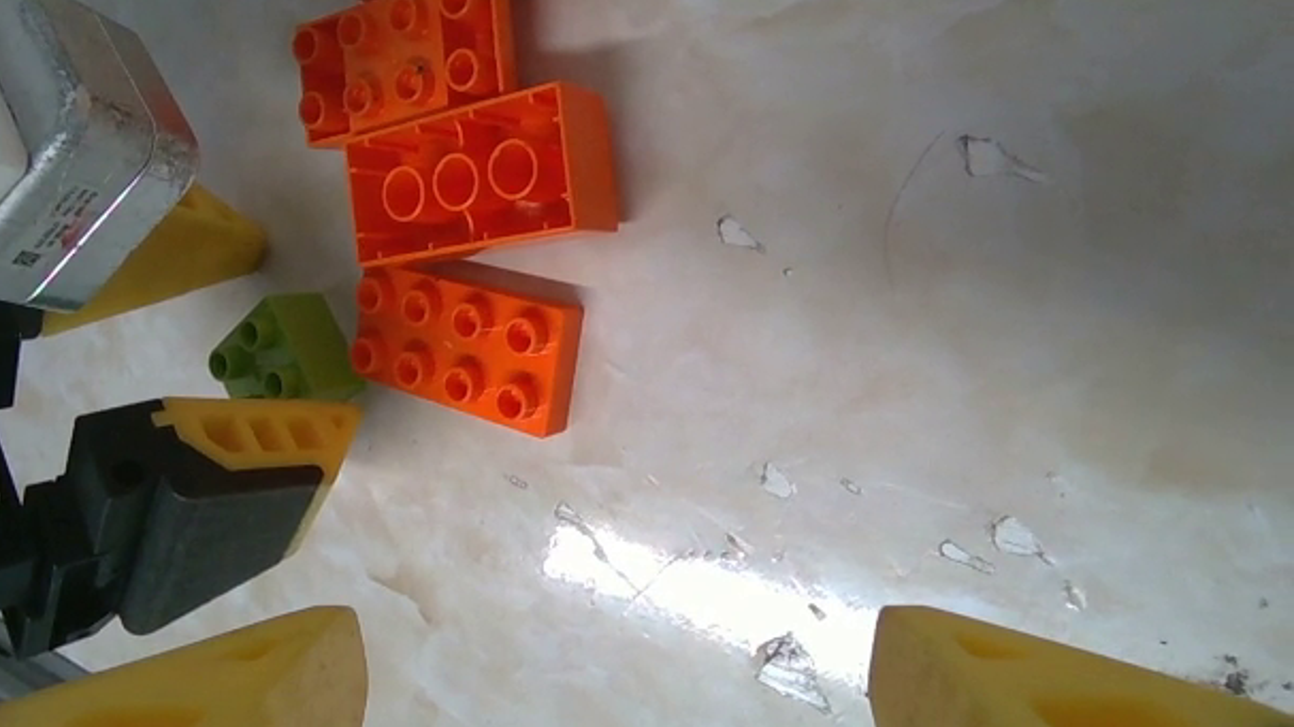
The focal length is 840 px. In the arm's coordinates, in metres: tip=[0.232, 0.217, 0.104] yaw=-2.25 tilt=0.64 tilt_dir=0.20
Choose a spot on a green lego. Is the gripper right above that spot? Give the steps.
Green lego: at (286, 352)
Going straight down, the gripper lands at: (841, 476)
Gap right in the picture ≈ -0.143 m
Gap up in the picture ≈ 0.023 m
Picture right, in the arm's axes = (cos(yaw), sin(yaw)) = (cos(-2.25), sin(-2.25)) = (-0.628, -0.778)
Picture up, in the arm's axes = (-sin(yaw), cos(yaw)) = (0.778, -0.628)
Move = gap right × picture right + gap up × picture up = -0.143 × (-0.628, -0.778) + 0.023 × (0.778, -0.628) = (0.108, 0.097) m
Target = tip + move = (0.232, 0.217) + (0.108, 0.097) = (0.340, 0.314) m
Distance to move = √(0.108² + 0.097²) = 0.145 m
Lined up (within 0.02 m)? 0.145 ≥ 0.02, so no
